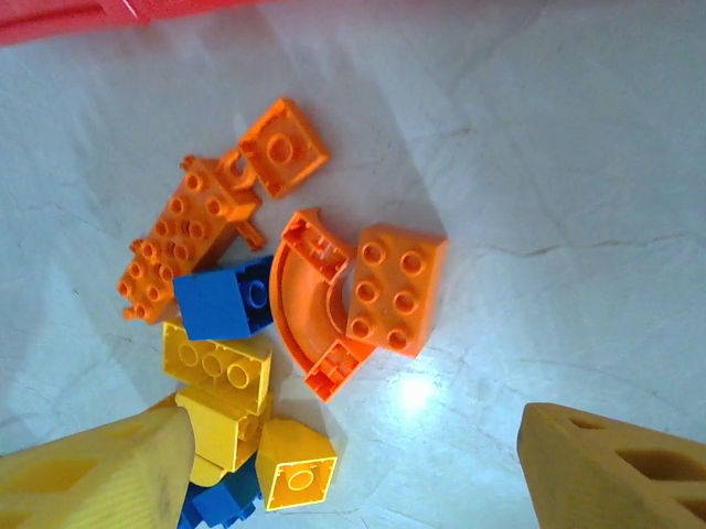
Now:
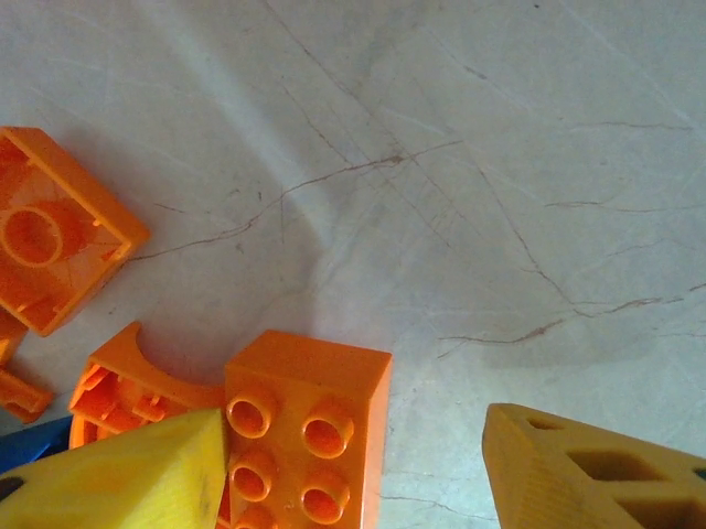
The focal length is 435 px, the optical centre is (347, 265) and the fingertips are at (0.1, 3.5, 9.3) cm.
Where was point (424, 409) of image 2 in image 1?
[462, 290]
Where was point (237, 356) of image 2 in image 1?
[366, 227]
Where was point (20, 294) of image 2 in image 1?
[266, 177]
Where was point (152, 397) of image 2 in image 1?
[319, 239]
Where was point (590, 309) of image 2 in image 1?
[579, 241]
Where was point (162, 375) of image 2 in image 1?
[327, 229]
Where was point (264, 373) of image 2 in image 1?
[381, 233]
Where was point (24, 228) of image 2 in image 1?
[276, 146]
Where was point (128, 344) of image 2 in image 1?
[313, 213]
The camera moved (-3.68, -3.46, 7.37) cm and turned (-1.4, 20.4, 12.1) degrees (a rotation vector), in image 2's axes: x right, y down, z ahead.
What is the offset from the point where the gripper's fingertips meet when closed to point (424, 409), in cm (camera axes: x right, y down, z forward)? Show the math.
Match in image 1: (462, 290)
Lens distortion: small
Corrected for the turn = (462, 290) rotated by (1.4, -20.4, -12.1) degrees = (307, 271)
Shift in y = 271 − 409 = -138 px
Pixels from centre = 271 − 265 = 6 px
Depth = (focal length × move down − pixels from centre × move ahead) ÷ shift = (435 × (-3.46) − 6 × 7.37) ÷ (-138) = (-1505.1 − 44.22) ÷ (-138) = -1549.32 ÷ (-138) = 11.2 cm
Right of the camera = (x − centre x) × depth ÷ focal length = (424 − 347) × 11.2 ÷ 435 = 2.0 cm
Down from the camera = (y − centre y) × depth ÷ focal length = (409 − 265) × 11.2 ÷ 435 = 3.7 cm
Offset = (right, down, depth) − fingertips = (2.0, 3.7, 11.2) − (0.1, 3.5, 9.3) = (1.9, 0.2, 1.9) cm
Between the fingers? no
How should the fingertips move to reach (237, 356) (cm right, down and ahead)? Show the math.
Match in image 1: (366, 227)
Lens distortion: small
Corrected for the turn = (366, 227) rotated by (1.4, -20.4, -12.1) degrees = (197, 228)
Shift in y = 228 − 356 = -128 px
Pixels from centre = 228 − 265 = -37 px
Depth = (focal length × move down − pixels from centre × move ahead) ÷ shift = (435 × (-3.46) − (-37) × 7.37) ÷ (-128) = (-1505.1 − (-272.69)) ÷ (-128) = -1232.41 ÷ (-128) = 9.6 cm
Right of the camera = (x − centre x) × depth ÷ focal length = (237 − 347) × 9.6 ÷ 435 = -2.4 cm
Down from the camera = (y − centre y) × depth ÷ focal length = (356 − 265) × 9.6 ÷ 435 = 2.0 cm
Offset = (right, down, depth) − fingertips = (-2.4, 2.0, 9.6) − (0.1, 3.5, 9.3) = (-2.5, -1.5, 0.3) cm
Between the fingers? maybe
